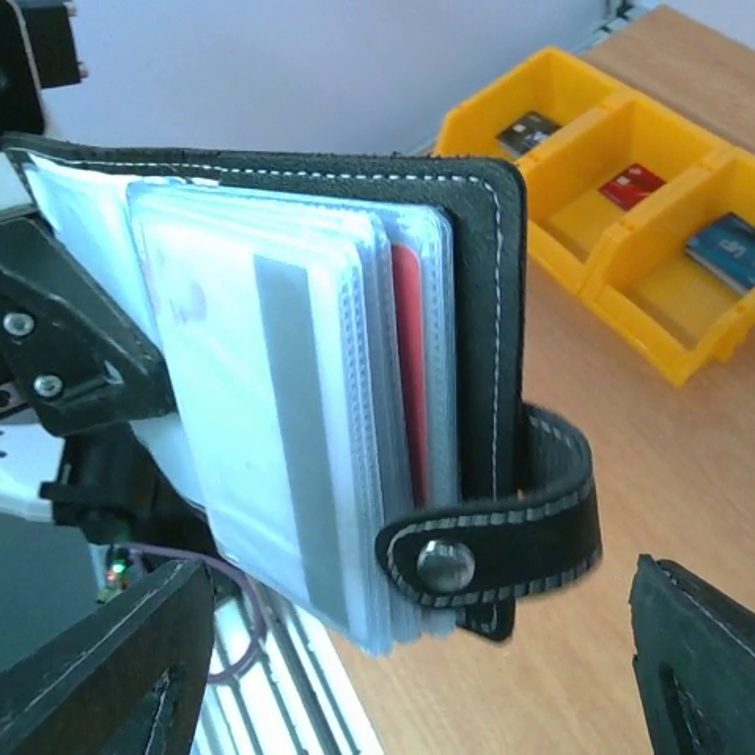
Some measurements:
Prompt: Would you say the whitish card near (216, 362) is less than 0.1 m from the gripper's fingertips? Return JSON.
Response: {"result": true}

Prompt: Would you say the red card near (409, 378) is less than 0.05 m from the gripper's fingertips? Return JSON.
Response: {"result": true}

